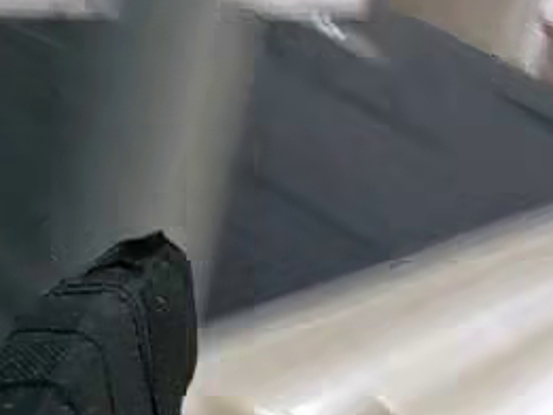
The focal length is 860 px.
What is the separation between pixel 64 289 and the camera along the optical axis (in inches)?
3.49

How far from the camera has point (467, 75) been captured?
2.709 feet

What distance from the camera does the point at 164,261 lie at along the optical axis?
3.92 inches

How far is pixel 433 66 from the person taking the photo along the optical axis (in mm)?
813

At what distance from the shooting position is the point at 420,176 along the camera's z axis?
1.720ft

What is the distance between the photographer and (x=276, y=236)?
389 mm

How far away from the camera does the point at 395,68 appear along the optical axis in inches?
29.76

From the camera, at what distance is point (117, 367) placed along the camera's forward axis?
8.2 cm
